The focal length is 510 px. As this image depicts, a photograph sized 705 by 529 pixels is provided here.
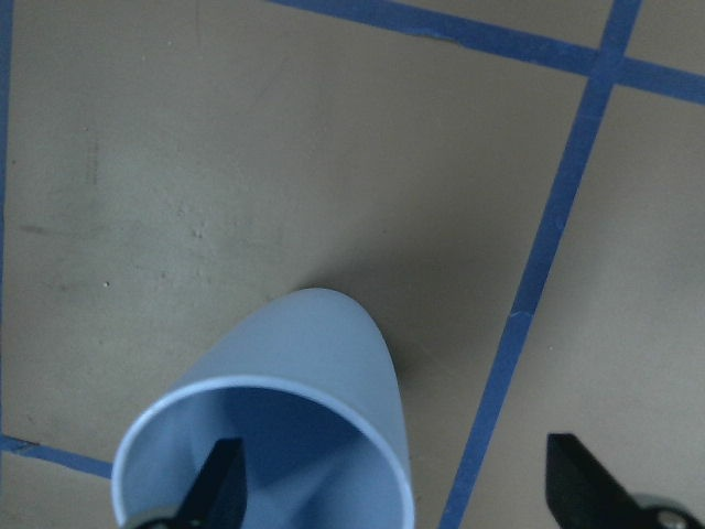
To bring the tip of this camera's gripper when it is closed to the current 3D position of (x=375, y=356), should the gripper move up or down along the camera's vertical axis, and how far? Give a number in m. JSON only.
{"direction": "up", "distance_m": 0.027}

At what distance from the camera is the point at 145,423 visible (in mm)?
139

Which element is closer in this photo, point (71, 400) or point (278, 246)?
point (278, 246)

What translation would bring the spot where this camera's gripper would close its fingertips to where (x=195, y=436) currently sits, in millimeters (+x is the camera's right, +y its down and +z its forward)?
(-64, -1, 8)

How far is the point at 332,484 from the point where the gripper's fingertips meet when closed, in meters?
0.037

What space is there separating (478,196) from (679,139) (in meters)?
0.077

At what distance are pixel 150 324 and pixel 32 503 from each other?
0.434 ft

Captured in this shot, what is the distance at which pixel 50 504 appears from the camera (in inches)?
10.65

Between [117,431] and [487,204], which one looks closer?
[487,204]

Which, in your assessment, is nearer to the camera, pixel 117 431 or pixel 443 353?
pixel 443 353

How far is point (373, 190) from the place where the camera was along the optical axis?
0.209m

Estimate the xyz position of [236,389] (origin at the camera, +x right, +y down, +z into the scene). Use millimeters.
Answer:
(-45, 48, 197)

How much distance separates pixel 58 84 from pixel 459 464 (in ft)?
0.792

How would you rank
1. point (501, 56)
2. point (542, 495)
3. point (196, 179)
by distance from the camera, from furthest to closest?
point (542, 495) → point (196, 179) → point (501, 56)

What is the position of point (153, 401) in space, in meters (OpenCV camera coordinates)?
(-0.097, 0.066, 0.247)

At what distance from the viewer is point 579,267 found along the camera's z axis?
0.690 ft

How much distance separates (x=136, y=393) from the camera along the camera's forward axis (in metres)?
0.247

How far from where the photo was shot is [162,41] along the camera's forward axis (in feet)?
0.658

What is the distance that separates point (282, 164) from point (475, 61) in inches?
3.33

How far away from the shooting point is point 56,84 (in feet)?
0.685

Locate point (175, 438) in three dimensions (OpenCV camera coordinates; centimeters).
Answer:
(-5.6, 5.4, 15.9)

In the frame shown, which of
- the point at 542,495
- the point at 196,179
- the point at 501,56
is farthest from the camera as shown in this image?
the point at 542,495

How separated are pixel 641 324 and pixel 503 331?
0.057 meters

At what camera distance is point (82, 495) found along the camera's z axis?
0.876 ft

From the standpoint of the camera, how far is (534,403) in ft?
0.751

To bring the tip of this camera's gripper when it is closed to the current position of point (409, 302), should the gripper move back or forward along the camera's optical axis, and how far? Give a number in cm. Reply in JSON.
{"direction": "forward", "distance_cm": 6.1}

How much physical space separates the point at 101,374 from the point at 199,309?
62 mm
